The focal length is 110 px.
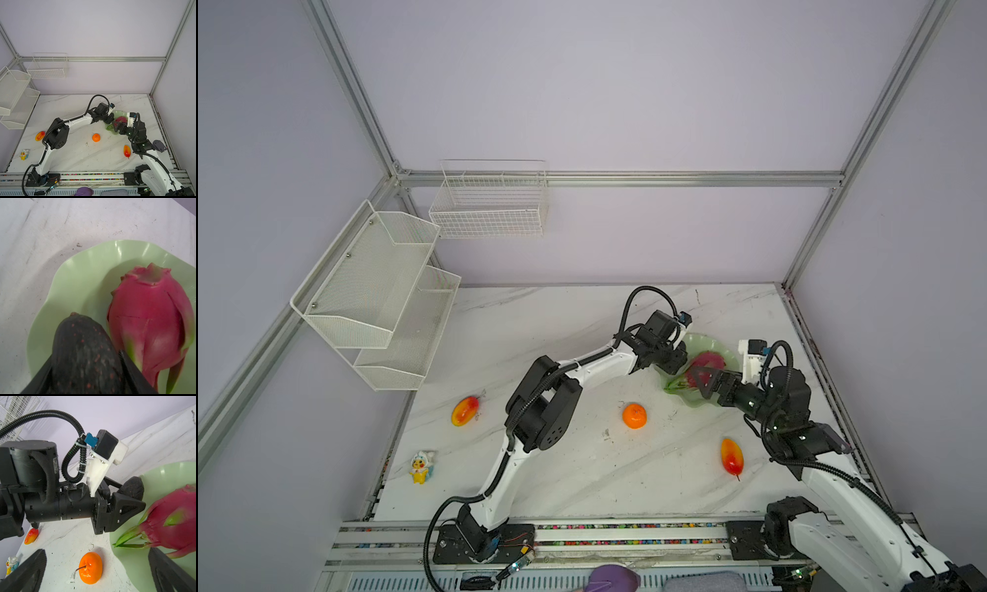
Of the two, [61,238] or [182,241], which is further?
[182,241]

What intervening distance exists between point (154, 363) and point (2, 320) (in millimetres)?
191

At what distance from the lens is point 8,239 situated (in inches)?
7.07

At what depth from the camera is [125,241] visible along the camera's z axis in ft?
0.474

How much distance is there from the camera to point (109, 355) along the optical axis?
0.219 feet

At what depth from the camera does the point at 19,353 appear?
0.460 ft

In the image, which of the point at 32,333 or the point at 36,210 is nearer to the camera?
the point at 32,333

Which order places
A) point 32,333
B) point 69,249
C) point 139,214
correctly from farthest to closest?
point 139,214 → point 69,249 → point 32,333

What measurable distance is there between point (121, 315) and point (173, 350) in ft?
0.170

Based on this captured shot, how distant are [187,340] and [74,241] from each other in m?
0.210

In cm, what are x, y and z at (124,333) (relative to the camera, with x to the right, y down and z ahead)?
(2.5, 3.4, 10.9)

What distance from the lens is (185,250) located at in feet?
0.831

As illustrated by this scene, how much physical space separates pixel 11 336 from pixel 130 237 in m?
0.268

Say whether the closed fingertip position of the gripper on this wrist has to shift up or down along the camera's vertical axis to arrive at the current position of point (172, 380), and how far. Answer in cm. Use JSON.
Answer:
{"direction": "down", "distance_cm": 4.1}

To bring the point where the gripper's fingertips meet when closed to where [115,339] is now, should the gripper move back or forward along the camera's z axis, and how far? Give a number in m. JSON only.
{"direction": "forward", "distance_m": 0.027}

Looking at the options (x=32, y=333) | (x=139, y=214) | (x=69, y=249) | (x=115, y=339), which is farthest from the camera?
(x=139, y=214)

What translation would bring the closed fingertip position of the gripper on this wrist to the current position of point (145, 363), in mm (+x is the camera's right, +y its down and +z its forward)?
(50, 7, 8)

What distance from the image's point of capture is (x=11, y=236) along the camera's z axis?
0.182 meters

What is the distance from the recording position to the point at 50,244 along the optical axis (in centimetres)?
19.3

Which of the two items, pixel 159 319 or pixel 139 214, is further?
pixel 139 214

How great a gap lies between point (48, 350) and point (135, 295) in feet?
0.329

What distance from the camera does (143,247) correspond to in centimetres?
14.9

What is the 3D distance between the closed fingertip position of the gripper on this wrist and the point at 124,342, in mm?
36

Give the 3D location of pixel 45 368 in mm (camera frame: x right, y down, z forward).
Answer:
(-34, 44, 69)

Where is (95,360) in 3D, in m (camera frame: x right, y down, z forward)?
(-0.002, 0.034, 0.062)

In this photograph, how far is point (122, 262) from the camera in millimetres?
154

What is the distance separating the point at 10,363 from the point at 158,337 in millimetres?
177
